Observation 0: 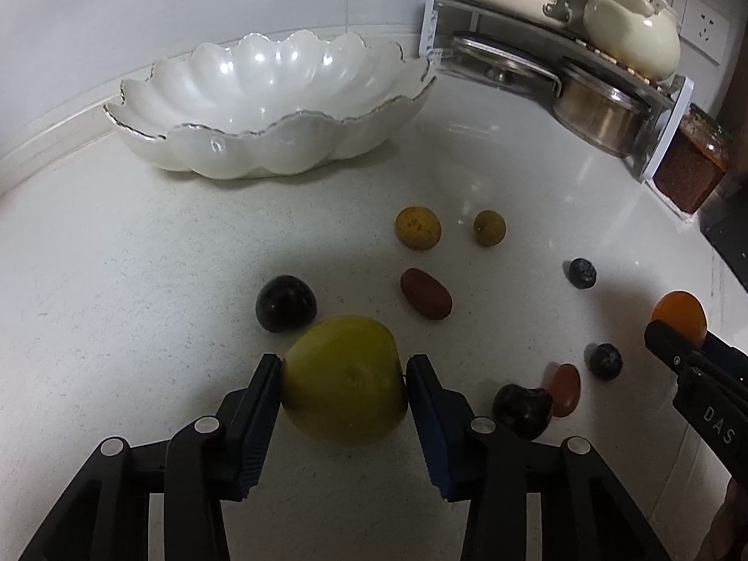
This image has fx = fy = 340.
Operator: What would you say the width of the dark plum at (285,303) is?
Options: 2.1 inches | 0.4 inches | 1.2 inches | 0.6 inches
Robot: 1.2 inches
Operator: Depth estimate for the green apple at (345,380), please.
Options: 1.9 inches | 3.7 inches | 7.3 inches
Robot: 3.7 inches
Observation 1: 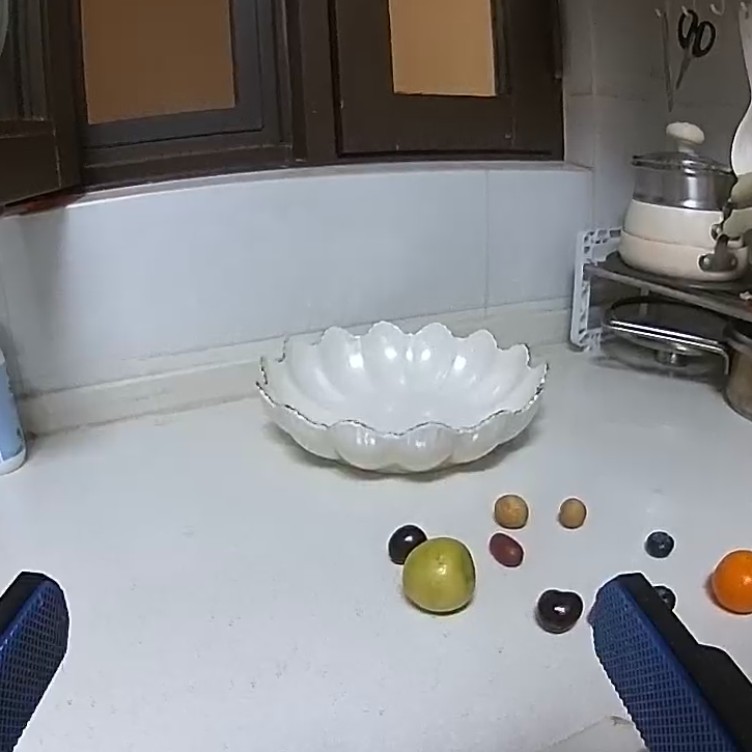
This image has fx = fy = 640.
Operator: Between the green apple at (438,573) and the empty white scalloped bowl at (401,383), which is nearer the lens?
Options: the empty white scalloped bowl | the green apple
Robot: the green apple
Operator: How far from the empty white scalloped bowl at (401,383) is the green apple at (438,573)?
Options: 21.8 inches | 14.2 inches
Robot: 14.2 inches
